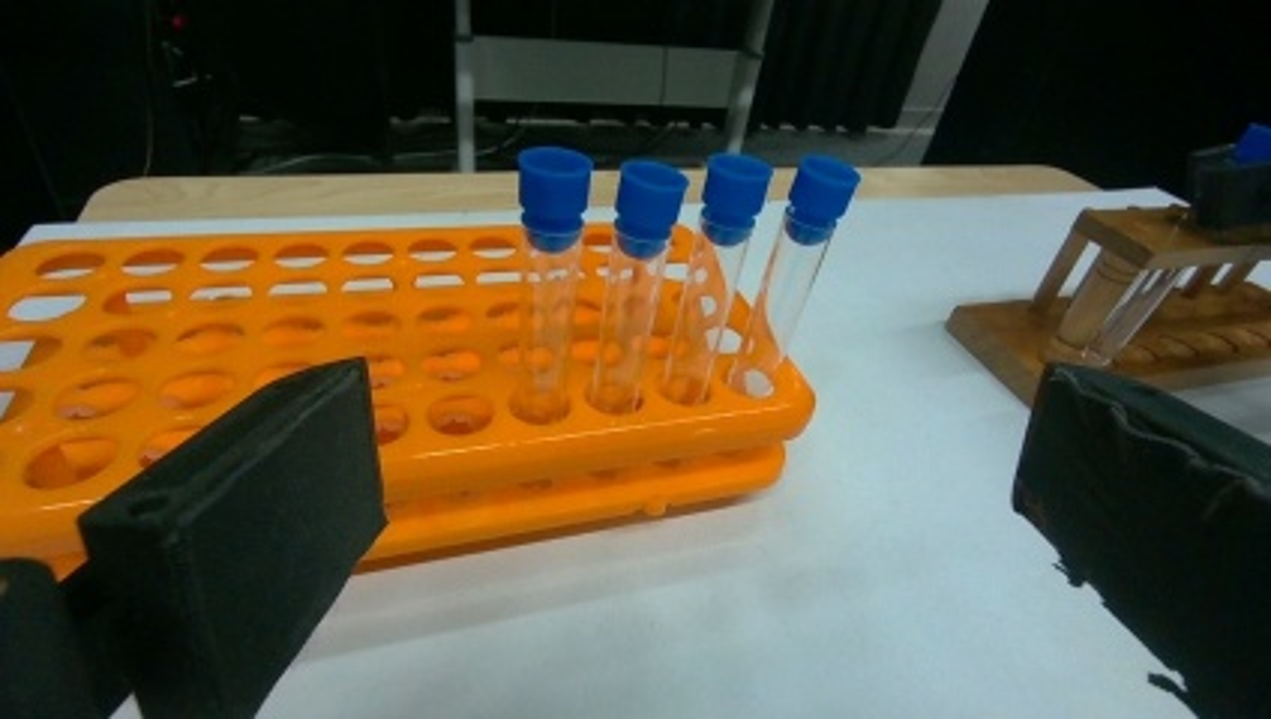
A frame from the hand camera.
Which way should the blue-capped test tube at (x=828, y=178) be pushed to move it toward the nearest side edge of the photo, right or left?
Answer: right
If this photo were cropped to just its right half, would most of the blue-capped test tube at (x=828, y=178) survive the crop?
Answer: yes
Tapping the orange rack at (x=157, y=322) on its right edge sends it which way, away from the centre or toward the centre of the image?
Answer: away from the centre
